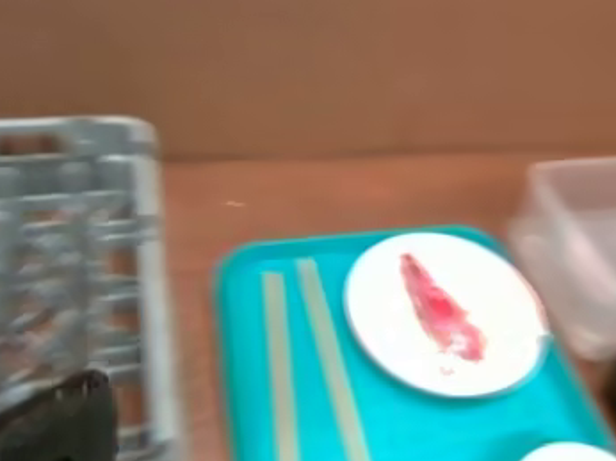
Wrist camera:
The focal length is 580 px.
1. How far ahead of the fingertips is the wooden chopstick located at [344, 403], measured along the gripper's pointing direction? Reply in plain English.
The forward offset of the wooden chopstick located at [344, 403] from the gripper's fingertips along the tool axis is 28 cm.
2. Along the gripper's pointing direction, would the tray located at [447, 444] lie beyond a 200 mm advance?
Yes
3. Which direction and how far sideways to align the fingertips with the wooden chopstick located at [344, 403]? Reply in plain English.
Taken left-right from the claw, the wooden chopstick located at [344, 403] is located 4 cm to the left.
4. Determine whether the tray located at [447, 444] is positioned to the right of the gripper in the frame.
Yes
